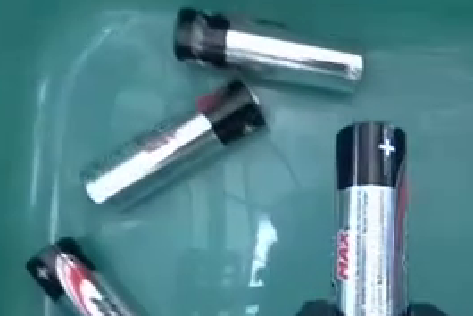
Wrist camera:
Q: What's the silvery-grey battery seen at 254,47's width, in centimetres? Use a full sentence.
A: The physical width of the silvery-grey battery seen at 254,47 comes out to 1.3 cm.
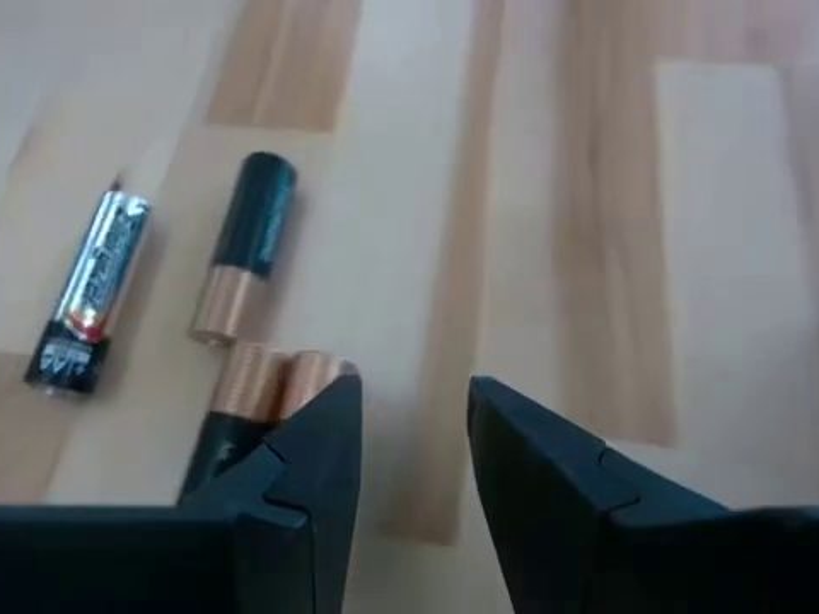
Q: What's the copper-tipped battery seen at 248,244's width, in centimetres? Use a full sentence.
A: The physical width of the copper-tipped battery seen at 248,244 comes out to 1.4 cm.
